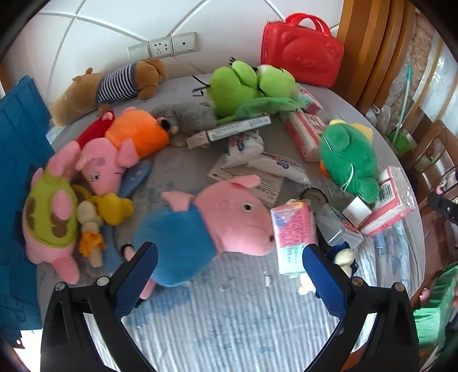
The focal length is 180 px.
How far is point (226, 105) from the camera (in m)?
0.320
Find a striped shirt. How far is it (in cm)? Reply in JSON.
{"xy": [116, 85], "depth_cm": 39.7}
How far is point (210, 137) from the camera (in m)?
0.248
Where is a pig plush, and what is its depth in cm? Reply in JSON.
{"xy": [225, 219], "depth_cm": 19.7}
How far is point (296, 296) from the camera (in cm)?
21.5
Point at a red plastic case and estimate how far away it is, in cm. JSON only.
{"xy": [309, 53], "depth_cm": 40.0}
